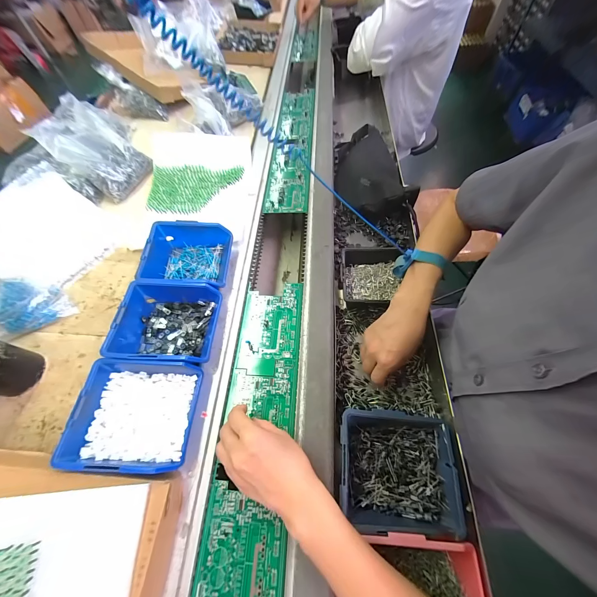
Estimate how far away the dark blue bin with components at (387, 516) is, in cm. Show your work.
Edges: (403, 413), (403, 532)
Real size ≈ 14.7 cm
Size in pixels = 532 - 413 = 119 px
Focal length ≈ 250 px
Distance from the camera = focal length * real size / size in pixels = 250 * 14.7 / 119 = 30.9 cm
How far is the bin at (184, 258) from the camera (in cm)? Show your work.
Edges: (141, 254), (230, 254)
Real size ≈ 15.2 cm
Size in pixels = 230 - 141 = 89 px
Distance from the camera = focal length * real size / size in pixels = 250 * 15.2 / 89 = 42.7 cm
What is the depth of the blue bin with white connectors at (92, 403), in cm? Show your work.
Edges: (67, 421), (202, 421)
Real size ≈ 16.8 cm
Size in pixels = 202 - 67 = 135 px
Distance from the camera = focal length * real size / size in pixels = 250 * 16.8 / 135 = 31.1 cm
